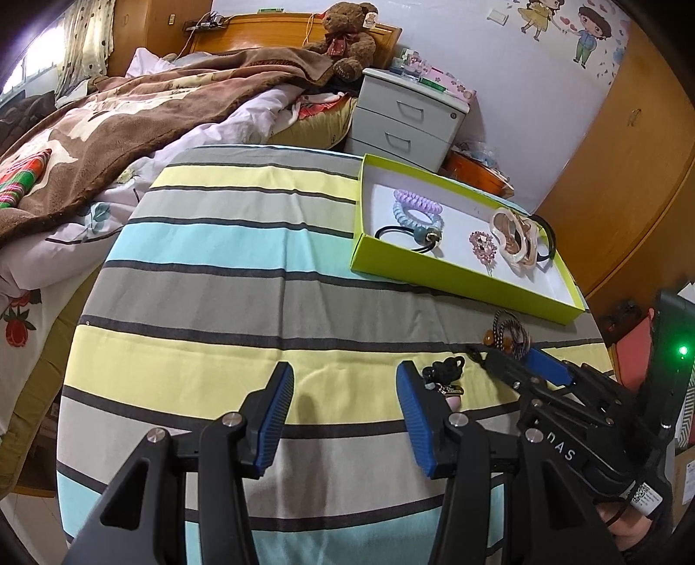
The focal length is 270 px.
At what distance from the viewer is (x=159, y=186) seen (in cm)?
21.0

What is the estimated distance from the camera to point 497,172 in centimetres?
106.7

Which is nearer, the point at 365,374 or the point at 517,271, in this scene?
the point at 365,374

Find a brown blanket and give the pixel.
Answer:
(130, 113)

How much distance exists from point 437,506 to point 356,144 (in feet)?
3.643

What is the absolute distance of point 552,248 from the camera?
0.271 meters

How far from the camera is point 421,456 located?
74 mm

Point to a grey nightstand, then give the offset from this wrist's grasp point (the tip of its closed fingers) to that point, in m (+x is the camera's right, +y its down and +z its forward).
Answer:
(408, 117), offset (0.235, -0.694, 0.654)

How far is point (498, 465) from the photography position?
0.062m

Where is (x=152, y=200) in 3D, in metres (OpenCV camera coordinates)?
(-0.185, -0.095, 0.196)

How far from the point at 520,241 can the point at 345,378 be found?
254 millimetres

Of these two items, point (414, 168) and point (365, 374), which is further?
point (414, 168)

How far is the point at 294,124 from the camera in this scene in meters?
0.661

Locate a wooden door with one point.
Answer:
(629, 144)

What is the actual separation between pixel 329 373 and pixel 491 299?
158 millimetres

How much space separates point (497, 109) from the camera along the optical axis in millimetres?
912

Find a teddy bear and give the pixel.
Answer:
[347,39]

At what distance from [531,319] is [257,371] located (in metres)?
0.257

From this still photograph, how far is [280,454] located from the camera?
0.118 m

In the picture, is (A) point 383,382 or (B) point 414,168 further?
(B) point 414,168

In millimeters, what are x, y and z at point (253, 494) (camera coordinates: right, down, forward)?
(-45, 97, 102)
